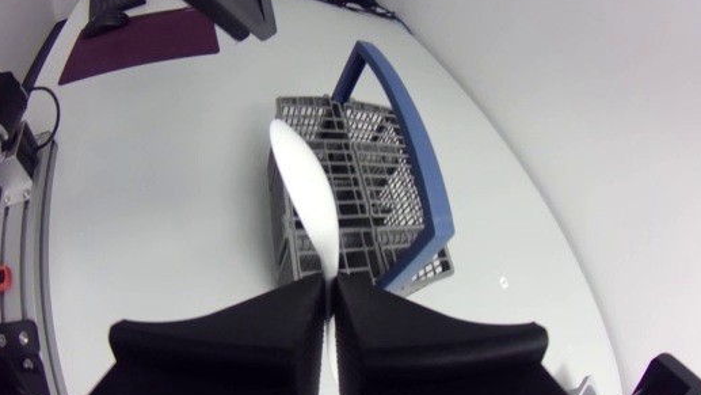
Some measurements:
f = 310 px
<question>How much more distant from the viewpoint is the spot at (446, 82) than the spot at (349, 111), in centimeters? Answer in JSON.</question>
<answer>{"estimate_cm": 37.8}</answer>
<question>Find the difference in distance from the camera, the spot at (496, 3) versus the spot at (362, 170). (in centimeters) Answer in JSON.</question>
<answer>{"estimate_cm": 26.4}</answer>
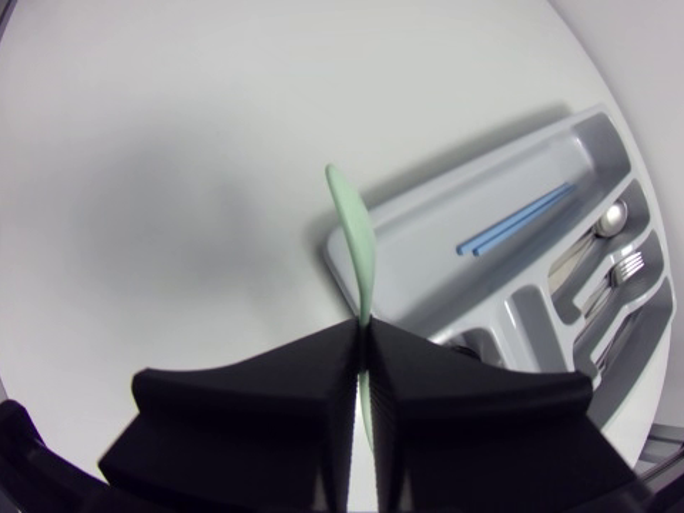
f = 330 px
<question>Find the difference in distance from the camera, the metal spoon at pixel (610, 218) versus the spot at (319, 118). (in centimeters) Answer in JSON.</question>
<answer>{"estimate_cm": 4.4}</answer>
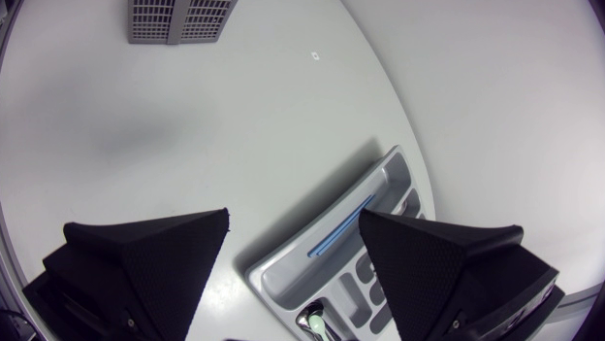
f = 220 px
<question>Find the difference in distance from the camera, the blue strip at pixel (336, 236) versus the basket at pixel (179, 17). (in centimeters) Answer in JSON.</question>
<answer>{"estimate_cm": 15.0}</answer>
